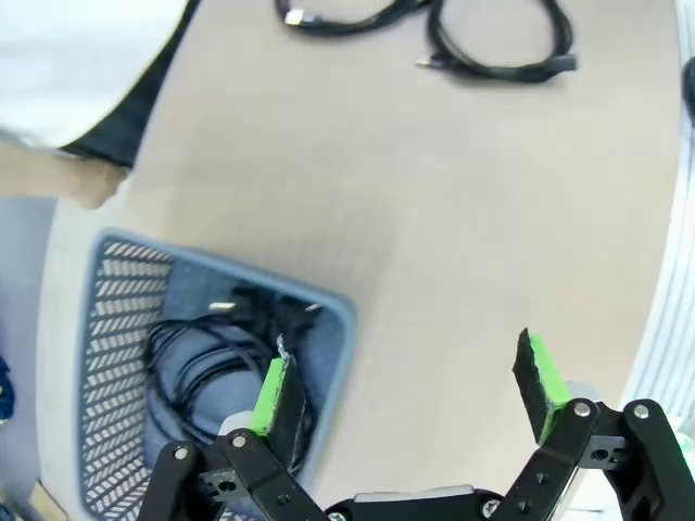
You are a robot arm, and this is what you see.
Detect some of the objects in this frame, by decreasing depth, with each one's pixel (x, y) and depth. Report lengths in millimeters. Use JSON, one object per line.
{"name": "black cable", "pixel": [248, 339], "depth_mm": 372}
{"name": "black cable", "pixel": [303, 21], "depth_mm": 355}
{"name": "black cable", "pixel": [447, 56], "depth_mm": 344}
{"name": "blue plastic basket", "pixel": [135, 281], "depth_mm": 336}

